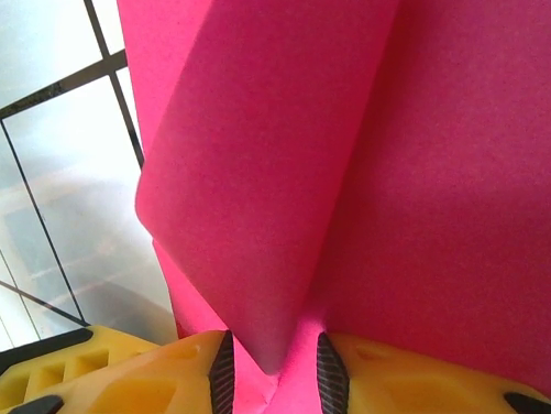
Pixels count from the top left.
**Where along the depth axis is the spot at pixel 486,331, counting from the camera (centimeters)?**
6.7 cm.

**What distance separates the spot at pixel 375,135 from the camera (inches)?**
2.6 in.

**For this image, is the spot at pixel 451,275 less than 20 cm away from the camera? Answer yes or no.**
Yes.

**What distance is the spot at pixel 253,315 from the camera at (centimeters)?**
8.3 cm.

